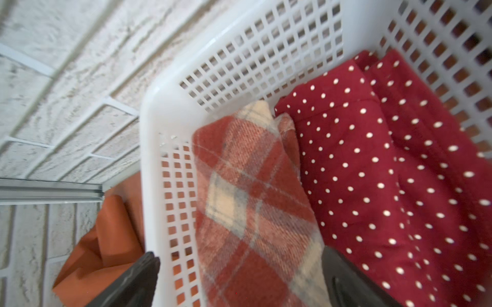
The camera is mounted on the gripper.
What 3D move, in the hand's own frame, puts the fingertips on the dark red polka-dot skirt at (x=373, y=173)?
9.5 cm to the right, 2.2 cm up and 4.5 cm forward
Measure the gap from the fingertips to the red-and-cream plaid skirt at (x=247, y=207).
5.0 cm
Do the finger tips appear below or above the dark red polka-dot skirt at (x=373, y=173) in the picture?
below
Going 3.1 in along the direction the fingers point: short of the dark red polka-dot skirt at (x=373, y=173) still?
no
